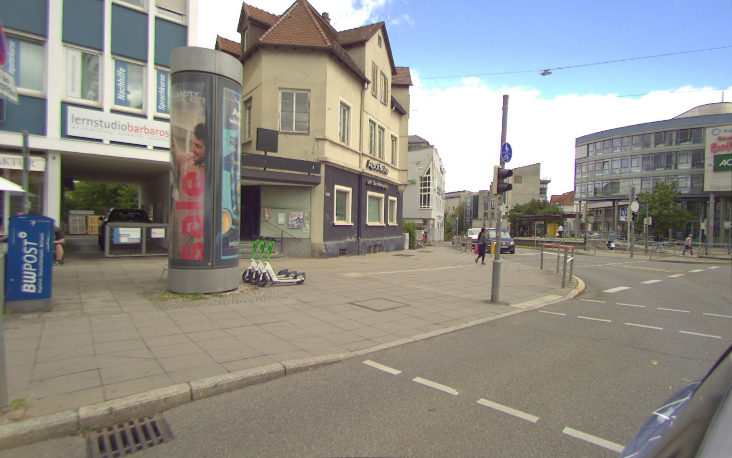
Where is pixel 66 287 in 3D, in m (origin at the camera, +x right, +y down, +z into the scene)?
(-6.01, 1.23, 7.72)

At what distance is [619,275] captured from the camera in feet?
42.8

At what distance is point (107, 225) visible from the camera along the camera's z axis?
12.2m

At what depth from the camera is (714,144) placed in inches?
1843

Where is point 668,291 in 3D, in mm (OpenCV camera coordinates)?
(7884, 1636, 9722)

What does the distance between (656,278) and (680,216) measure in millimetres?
49667

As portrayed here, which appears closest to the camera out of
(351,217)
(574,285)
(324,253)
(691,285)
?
(574,285)

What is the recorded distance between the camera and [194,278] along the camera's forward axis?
24.8 ft

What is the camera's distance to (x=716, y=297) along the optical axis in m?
8.82

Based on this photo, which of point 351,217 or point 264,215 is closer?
point 264,215

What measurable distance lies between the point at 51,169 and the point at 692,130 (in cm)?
7292

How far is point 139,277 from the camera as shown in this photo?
368 inches

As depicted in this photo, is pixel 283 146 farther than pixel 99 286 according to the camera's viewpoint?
Yes

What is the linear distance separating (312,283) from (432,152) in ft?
108

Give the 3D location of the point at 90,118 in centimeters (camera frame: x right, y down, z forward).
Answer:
(-801, -300, 1119)

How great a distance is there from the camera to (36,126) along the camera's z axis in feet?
34.5

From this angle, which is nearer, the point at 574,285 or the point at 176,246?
the point at 176,246

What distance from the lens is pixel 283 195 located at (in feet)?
52.7

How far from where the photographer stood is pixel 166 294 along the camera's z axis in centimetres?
735

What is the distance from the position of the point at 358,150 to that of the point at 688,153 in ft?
198

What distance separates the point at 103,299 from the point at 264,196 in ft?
31.4

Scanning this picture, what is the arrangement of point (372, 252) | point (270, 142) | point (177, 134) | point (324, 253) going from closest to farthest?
1. point (177, 134)
2. point (270, 142)
3. point (324, 253)
4. point (372, 252)

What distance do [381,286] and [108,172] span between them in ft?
44.2
